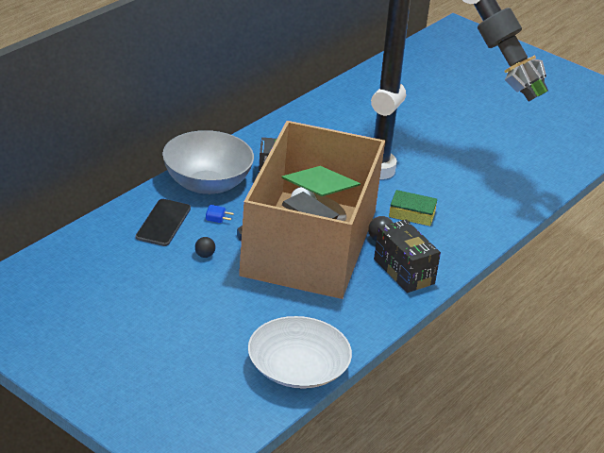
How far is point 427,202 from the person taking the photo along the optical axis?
8.621 feet

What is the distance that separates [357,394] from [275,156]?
115.9cm

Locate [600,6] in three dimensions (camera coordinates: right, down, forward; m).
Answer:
(1.278, -0.943, 5.567)

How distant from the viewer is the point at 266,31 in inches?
114.98

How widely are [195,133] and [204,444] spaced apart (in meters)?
0.83

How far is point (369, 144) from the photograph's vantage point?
255.5cm

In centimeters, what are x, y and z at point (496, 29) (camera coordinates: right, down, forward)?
(37.0, -37.4, 247.2)

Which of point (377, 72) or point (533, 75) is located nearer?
point (533, 75)

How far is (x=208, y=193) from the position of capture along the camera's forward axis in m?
2.63

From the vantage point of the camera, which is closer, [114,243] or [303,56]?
[114,243]

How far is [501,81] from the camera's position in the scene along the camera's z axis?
3.13 meters

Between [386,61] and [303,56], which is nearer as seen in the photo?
[386,61]

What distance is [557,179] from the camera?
9.177 feet

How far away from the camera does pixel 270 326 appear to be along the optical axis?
2.28 metres

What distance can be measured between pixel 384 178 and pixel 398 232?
0.30 m

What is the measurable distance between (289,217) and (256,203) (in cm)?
6.5

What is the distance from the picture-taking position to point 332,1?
10.114 feet
